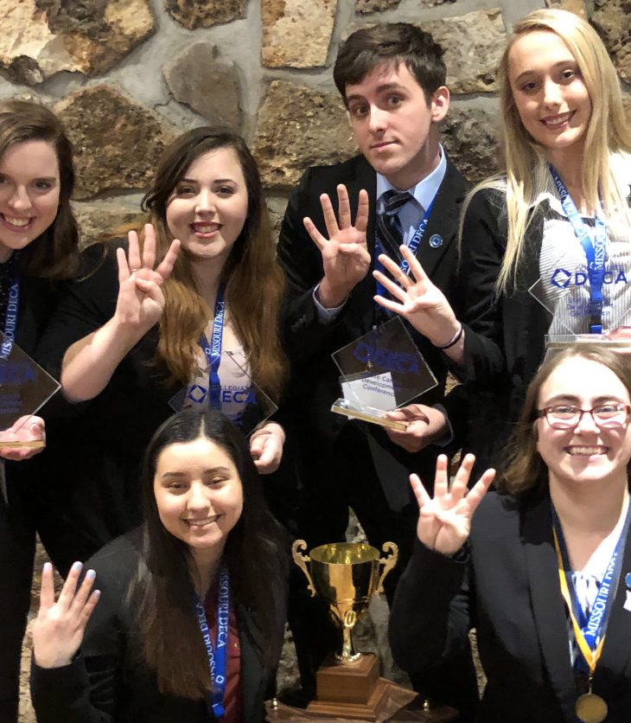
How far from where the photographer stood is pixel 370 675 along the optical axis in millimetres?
2170

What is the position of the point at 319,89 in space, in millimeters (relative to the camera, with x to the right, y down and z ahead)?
(10, -715, 2916)

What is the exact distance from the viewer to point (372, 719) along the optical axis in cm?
211

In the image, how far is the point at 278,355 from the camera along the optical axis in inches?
97.4

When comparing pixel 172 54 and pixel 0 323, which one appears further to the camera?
pixel 172 54

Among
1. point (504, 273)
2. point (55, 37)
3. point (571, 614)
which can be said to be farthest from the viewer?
point (55, 37)

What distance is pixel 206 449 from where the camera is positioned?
2100mm

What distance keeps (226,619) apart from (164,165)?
1.02 m

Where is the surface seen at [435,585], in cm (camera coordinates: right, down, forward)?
(21, 39, 192)

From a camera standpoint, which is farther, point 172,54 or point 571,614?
point 172,54

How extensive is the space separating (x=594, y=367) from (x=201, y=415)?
749mm

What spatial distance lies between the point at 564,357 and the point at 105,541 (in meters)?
1.07

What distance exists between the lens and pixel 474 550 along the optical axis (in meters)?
2.03

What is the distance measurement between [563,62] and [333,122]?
2.54ft

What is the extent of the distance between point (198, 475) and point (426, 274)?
687mm

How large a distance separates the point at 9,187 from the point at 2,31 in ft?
2.70

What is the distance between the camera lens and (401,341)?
2342mm

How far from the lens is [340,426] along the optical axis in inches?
98.8

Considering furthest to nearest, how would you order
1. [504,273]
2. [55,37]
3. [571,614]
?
[55,37], [504,273], [571,614]

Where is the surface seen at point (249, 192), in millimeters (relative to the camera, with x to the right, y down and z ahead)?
(-151, -386, 2535)

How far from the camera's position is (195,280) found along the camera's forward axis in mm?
2482

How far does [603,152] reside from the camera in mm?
2322
